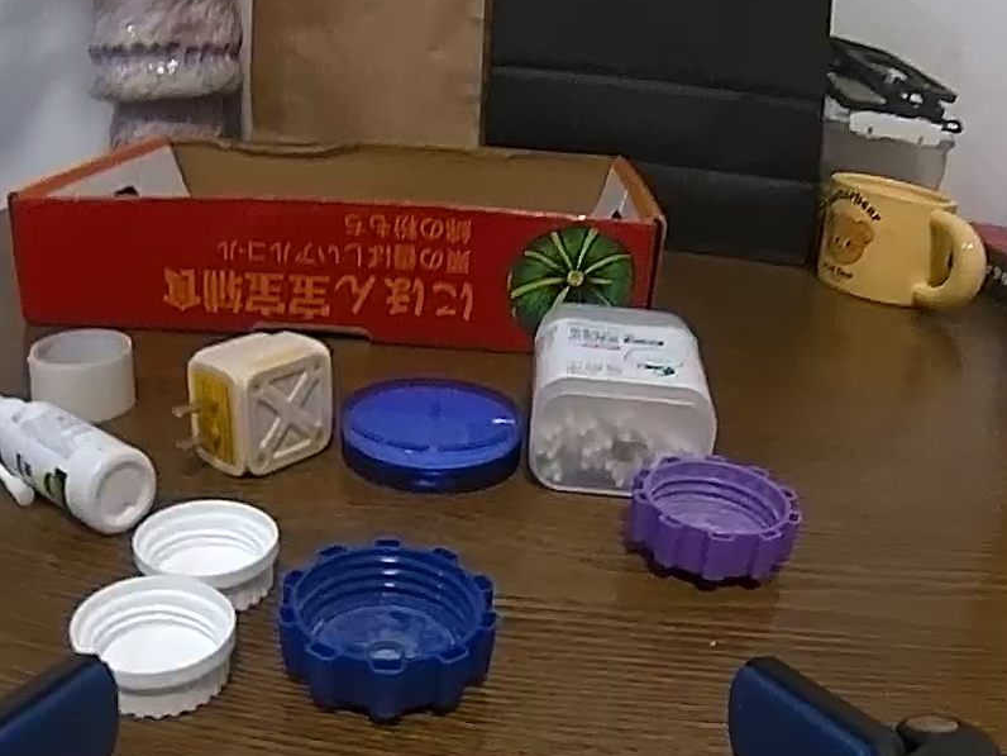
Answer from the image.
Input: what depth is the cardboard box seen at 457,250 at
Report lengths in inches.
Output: ~17.0 inches.
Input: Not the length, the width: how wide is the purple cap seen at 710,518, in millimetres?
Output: ~52 millimetres.
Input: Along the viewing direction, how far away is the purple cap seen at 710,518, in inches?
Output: ~11.0 inches.
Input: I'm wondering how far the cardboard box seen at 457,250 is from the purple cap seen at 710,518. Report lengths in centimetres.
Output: ~20.2 centimetres.
